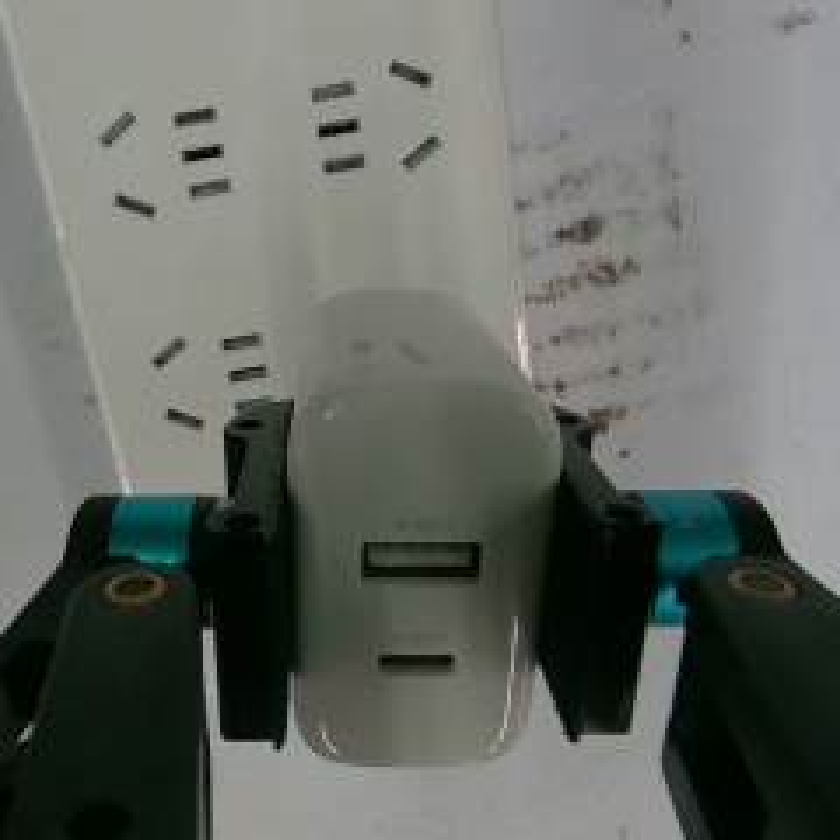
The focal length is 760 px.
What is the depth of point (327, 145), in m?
0.137
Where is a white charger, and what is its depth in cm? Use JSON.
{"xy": [421, 449], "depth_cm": 8.3}
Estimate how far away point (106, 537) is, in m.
0.086
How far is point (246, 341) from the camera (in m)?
0.148
